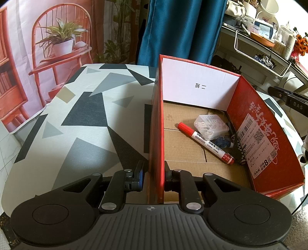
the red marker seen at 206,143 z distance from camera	10.9 in
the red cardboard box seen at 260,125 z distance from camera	9.3 in
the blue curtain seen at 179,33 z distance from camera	17.4 in
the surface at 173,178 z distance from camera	3.8 in
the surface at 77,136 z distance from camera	10.4 in
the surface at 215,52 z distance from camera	41.1 in
